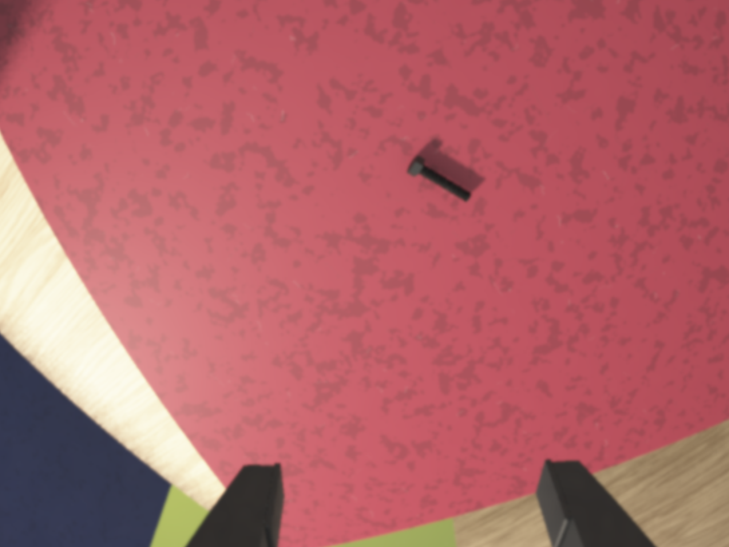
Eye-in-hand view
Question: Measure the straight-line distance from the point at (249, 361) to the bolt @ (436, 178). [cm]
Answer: 15.6

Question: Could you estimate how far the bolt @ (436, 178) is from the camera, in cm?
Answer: 27.8

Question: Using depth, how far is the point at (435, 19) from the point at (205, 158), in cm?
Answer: 13.3

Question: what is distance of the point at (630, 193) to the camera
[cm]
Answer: 28.6

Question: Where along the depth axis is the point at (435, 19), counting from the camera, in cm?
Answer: 24.9

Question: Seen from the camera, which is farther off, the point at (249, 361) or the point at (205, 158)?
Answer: point at (249, 361)

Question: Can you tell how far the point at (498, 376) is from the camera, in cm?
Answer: 34.0

